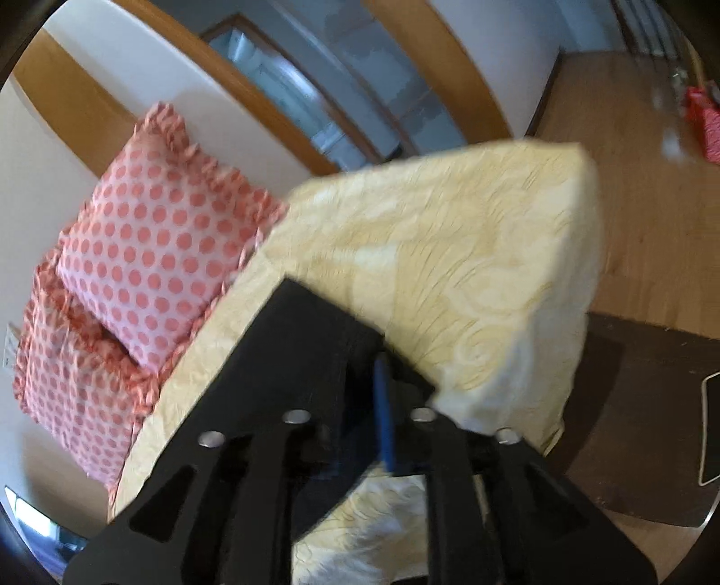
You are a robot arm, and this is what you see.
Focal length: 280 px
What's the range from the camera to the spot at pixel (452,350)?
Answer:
11.5 cm, roughly.
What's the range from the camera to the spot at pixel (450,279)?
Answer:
13.6 cm, roughly.
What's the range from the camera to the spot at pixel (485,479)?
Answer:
6.1 cm, roughly.
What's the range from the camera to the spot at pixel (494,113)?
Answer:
102.2 cm, roughly.
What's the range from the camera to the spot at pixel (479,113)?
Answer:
106.3 cm, roughly.
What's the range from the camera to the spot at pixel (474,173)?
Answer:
17.2 cm, roughly.
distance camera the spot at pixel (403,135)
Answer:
I'd estimate 110.8 cm.
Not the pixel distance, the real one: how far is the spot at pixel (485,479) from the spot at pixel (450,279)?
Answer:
Around 9.7 cm, point to point.
